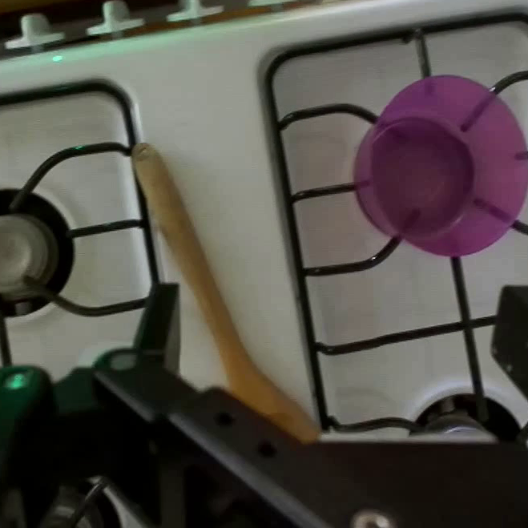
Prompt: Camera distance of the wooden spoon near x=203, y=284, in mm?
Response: Around 436 mm.

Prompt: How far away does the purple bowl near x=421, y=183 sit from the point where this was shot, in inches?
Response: Around 17.5 in.

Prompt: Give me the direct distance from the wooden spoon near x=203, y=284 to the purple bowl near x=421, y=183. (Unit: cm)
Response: Around 18.1 cm.

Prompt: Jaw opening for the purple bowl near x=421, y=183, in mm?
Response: Around 119 mm.

